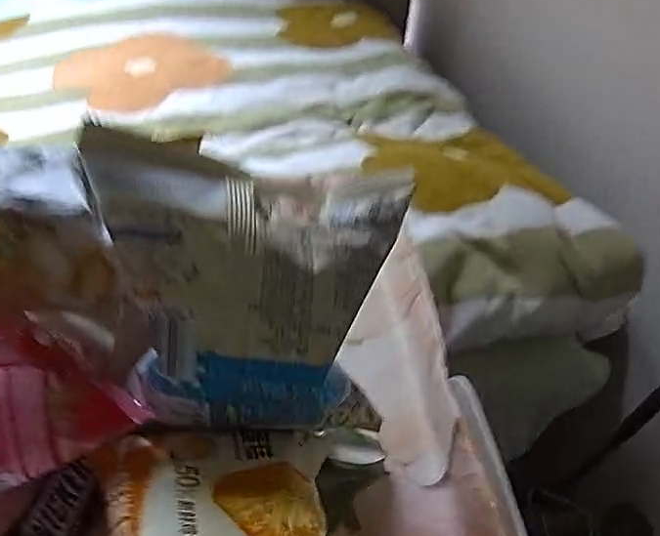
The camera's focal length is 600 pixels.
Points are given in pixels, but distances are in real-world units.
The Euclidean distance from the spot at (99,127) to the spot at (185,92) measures 72.3 cm.
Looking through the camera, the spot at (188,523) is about 16.5 cm away.
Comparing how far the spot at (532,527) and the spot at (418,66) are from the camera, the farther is the spot at (418,66).
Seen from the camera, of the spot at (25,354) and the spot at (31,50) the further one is the spot at (31,50).
